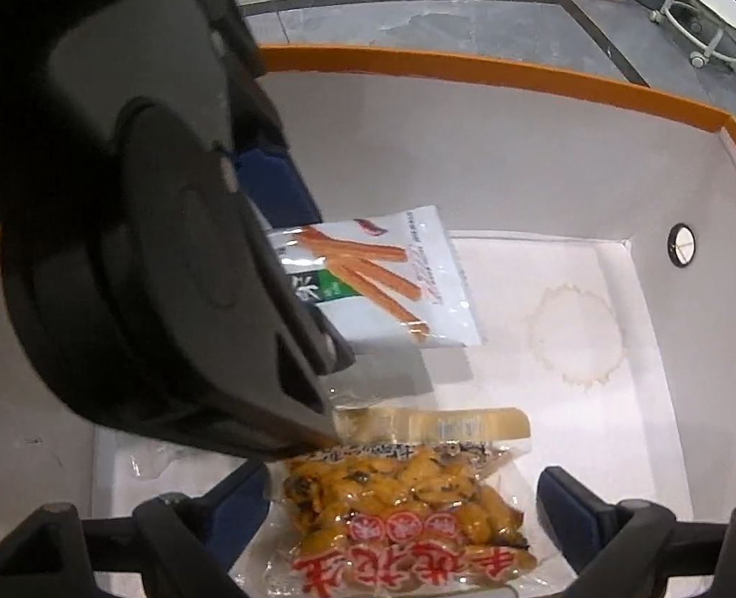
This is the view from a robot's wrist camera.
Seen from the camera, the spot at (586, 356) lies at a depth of 263 mm.
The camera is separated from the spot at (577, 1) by 1244 mm.
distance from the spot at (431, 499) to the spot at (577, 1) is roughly 1532 mm
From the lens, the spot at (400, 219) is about 212 mm away.
